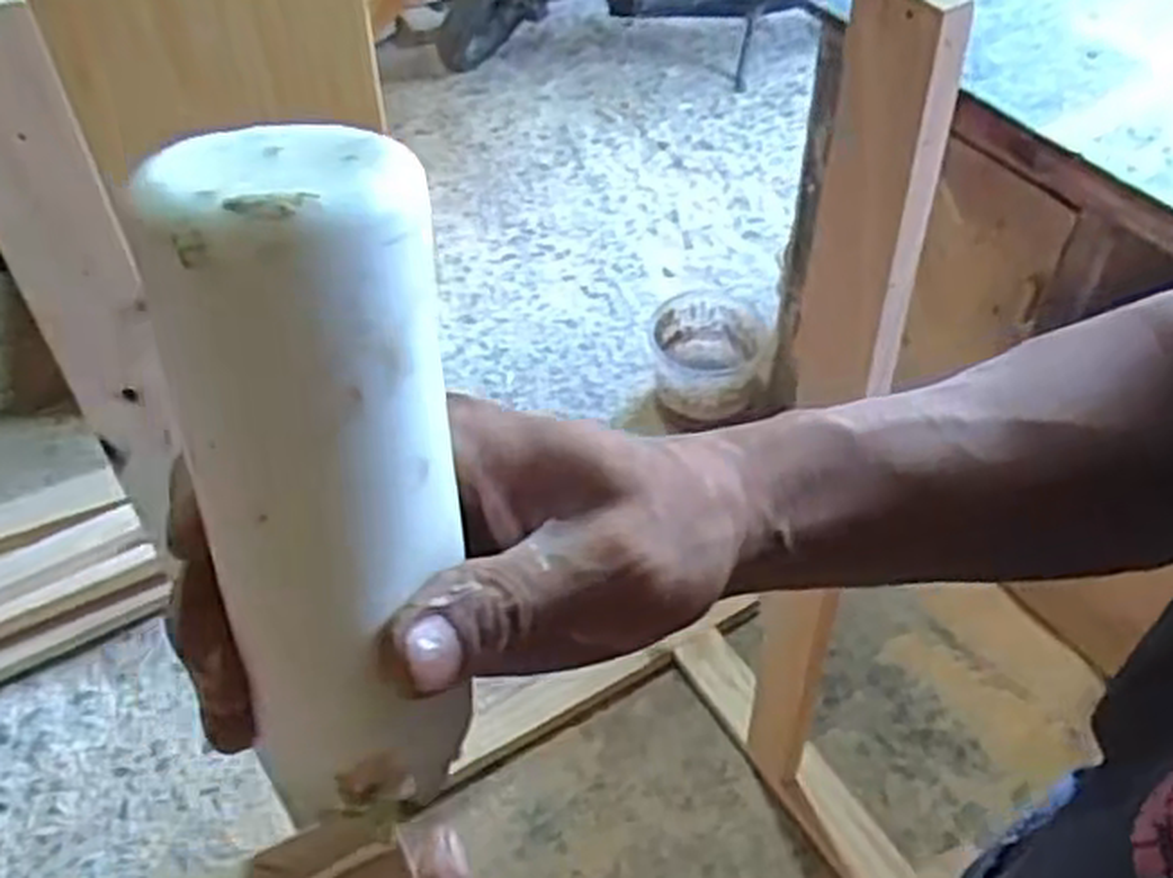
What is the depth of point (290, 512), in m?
0.206
